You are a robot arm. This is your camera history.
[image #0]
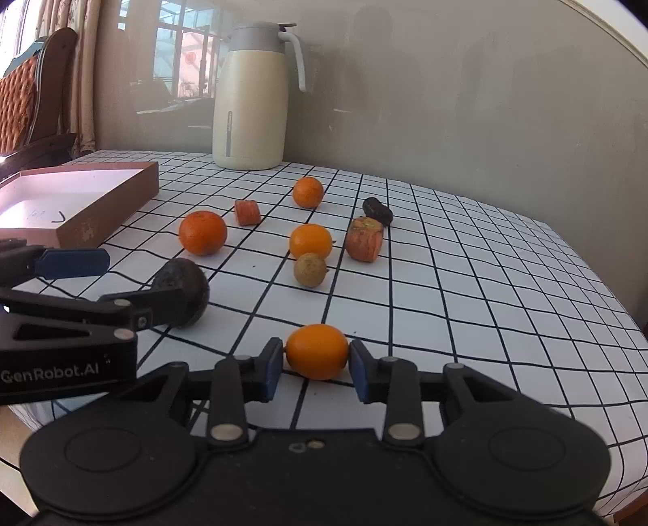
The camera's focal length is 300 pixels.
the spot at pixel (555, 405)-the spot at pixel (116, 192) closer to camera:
The spot at pixel (555, 405)
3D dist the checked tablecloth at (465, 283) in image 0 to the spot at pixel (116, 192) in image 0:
37.3 cm
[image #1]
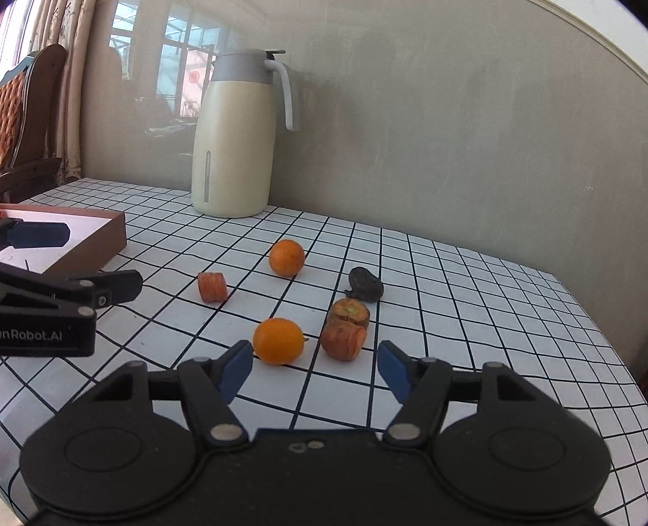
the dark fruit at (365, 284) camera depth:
29.8 cm
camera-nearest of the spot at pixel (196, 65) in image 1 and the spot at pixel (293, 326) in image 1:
The spot at pixel (293, 326) in image 1
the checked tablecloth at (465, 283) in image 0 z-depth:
27.0 cm
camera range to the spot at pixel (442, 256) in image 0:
31.3 cm
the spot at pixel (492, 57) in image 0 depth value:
39.9 cm
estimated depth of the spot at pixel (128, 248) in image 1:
32.9 cm
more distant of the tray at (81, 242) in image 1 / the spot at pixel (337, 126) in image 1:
The spot at pixel (337, 126) in image 1
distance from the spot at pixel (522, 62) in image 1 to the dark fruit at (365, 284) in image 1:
51.6 cm
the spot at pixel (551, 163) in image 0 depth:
47.1 cm
